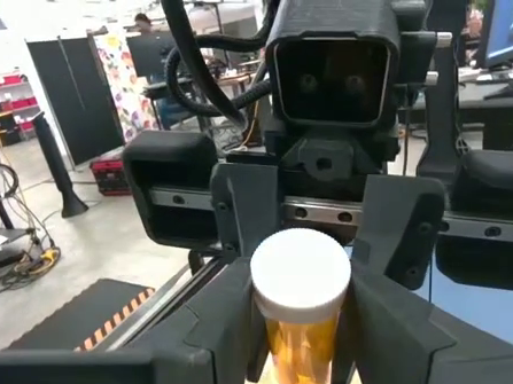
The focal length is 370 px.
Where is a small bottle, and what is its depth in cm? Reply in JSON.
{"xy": [300, 261], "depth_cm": 9.5}
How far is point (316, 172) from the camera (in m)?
0.159
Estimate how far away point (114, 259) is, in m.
2.617
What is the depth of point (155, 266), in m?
2.431
